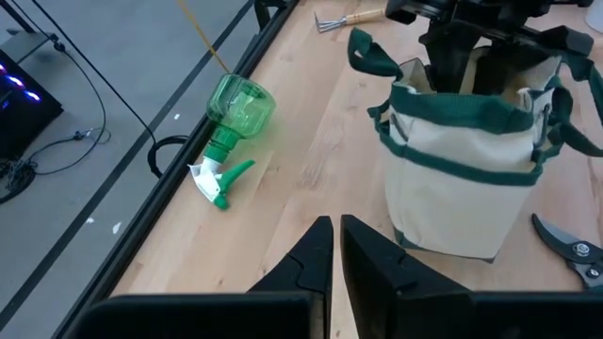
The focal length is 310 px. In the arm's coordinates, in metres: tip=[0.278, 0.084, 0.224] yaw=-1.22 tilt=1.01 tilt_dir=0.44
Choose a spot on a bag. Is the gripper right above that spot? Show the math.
Bag: pixel (469, 142)
Spot straight below the gripper: (349, 337)
Offset right in the image ≈ 0.085 m
Offset up in the image ≈ 0.076 m
Image right, in the arm's axes = (cos(yaw), sin(yaw)) = (cos(-1.22), sin(-1.22)) = (0.344, -0.939)
Image up, in the arm's axes = (-sin(yaw), cos(yaw)) = (0.939, 0.344)
Move = offset right · image right + offset up · image up = 0.085 · (0.344, -0.939) + 0.076 · (0.939, 0.344) = (0.101, -0.054) m
New position = tip + move = (0.278, 0.084) + (0.101, -0.054) = (0.379, 0.030) m
Length of the move = √(0.101² + (-0.054)²) = 0.115 m
Lined up (within 0.02 m)? 0.115 ≥ 0.02, so no
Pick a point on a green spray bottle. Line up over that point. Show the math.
Green spray bottle: pixel (241, 104)
Spot straight below the gripper: (349, 337)
Offset right in the image ≈ -0.117 m
Offset up in the image ≈ 0.269 m
Image right, in the arm's axes = (cos(yaw), sin(yaw)) = (cos(-1.22), sin(-1.22)) = (0.344, -0.939)
Image up, in the arm's axes = (-sin(yaw), cos(yaw)) = (0.939, 0.344)
Move = offset right · image right + offset up · image up = -0.117 · (0.344, -0.939) + 0.269 · (0.939, 0.344) = (0.212, 0.202) m
New position = tip + move = (0.278, 0.084) + (0.212, 0.202) = (0.490, 0.286) m
Length of the move = √(0.212² + 0.202²) = 0.293 m
Lined up to begin with (within 0.02 m)? 0.293 ≥ 0.02, so no
